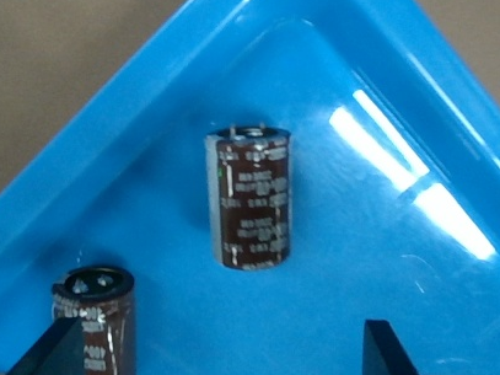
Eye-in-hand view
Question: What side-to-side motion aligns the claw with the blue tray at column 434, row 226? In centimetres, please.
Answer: 8.5 right

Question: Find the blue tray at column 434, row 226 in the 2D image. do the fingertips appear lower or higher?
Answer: lower

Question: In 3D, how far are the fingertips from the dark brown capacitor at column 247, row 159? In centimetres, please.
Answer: 6.5

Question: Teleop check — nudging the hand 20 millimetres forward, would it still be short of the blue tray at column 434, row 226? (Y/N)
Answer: Y

